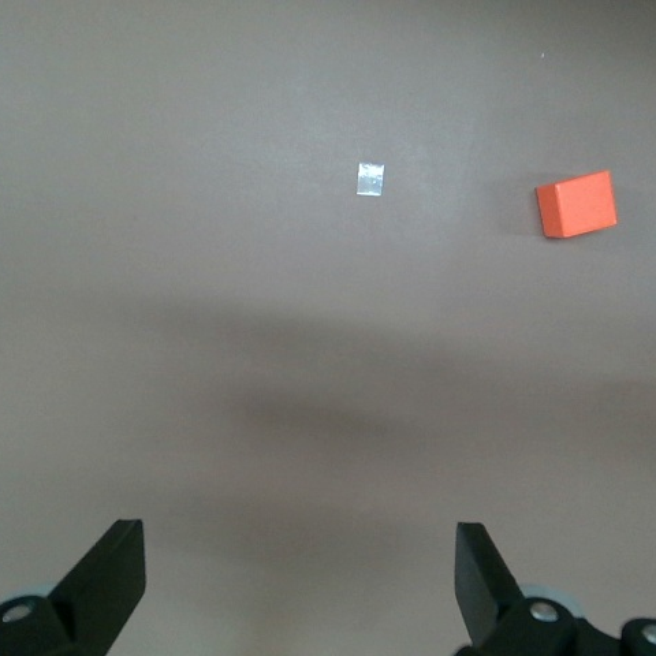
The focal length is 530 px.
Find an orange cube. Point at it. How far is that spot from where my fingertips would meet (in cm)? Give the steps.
Where the fingertips would meet: pixel (301, 534), depth: about 16.4 cm
Orange cube: pixel (577, 205), depth: about 47.4 cm
Forward = object depth - fingertip depth = 47.4 - 16.4 = 31.0 cm
Right of the fingertips: about 22.8 cm
Down from the fingertips: about -17.8 cm
Total distance = sqrt(forward^2 + right^2 + down^2) = sqrt(31.0^2 + 22.8^2 + (-17.8)^2) = 42.4 cm
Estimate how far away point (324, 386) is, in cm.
55.6
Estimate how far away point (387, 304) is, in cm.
53.9
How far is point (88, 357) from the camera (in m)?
0.554
